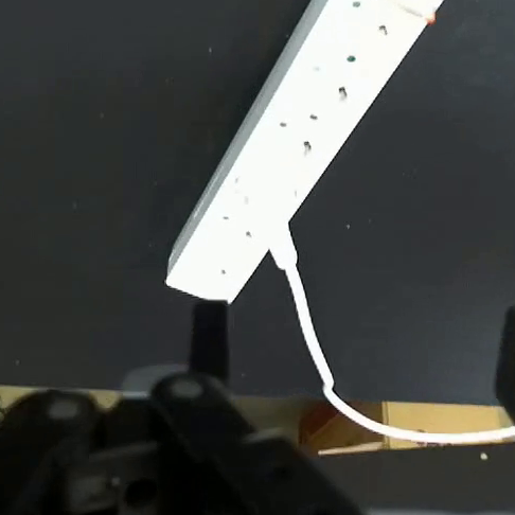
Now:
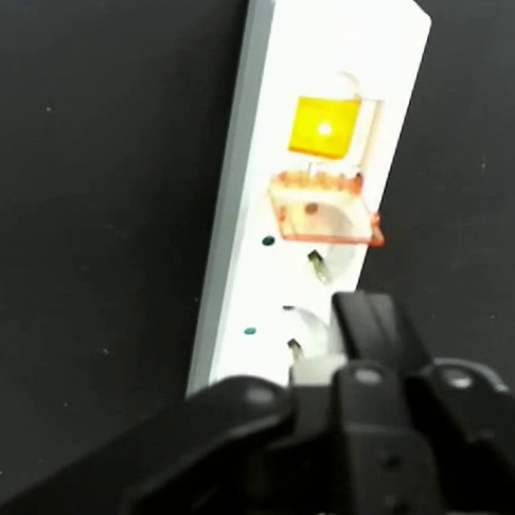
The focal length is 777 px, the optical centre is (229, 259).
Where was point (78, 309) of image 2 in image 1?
[203, 10]
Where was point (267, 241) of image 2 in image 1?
[355, 4]
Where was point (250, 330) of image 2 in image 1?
[317, 68]
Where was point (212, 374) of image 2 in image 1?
[272, 98]
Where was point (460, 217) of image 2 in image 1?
[492, 45]
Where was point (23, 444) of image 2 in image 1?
[125, 99]
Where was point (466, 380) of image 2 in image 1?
on the gripper
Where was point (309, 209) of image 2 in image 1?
out of view
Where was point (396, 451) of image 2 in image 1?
on the gripper
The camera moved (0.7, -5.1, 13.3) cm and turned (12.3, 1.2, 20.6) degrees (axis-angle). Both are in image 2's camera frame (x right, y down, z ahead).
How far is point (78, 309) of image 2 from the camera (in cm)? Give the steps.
In image 1: (203, 10)
Lens distortion: small
With the camera's turn undone = (203, 10) rotated by (-12.3, -1.2, -20.6) degrees = (135, 207)
Disparity in y = 207 − 309 = -102 px
Pixels from centre = 207 − 259 = -52 px
Depth = (focal length × move down − pixels from centre × move ahead) / disparity = (777 × (-5.1) − (-52) × 13.3) / (-102) = (-3962.7 − (-691.6)) / (-102) = -3271.1 / (-102) = 32.1 cm
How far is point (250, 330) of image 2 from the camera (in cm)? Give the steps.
In image 1: (317, 68)
Lens distortion: small
With the camera's turn undone = (317, 68) rotated by (-12.3, -1.2, -20.6) degrees = (257, 220)
Disparity in y = 220 − 330 = -110 px
Pixels from centre = 220 − 259 = -39 px
Depth = (focal length × move down − pixels from centre × move ahead) / disparity = (777 × (-5.1) − (-39) × 13.3) / (-110) = (-3962.7 − (-518.7)) / (-110) = -3444 / (-110) = 31.3 cm
